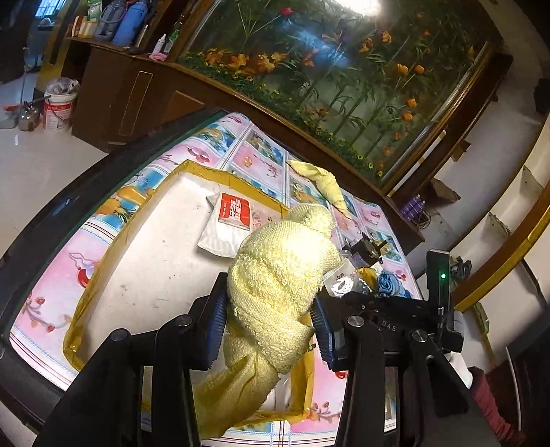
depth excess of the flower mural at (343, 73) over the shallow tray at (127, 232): 98.6 cm
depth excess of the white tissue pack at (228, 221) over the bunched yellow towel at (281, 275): 16.1 cm
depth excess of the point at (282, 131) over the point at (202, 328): 125.6 cm
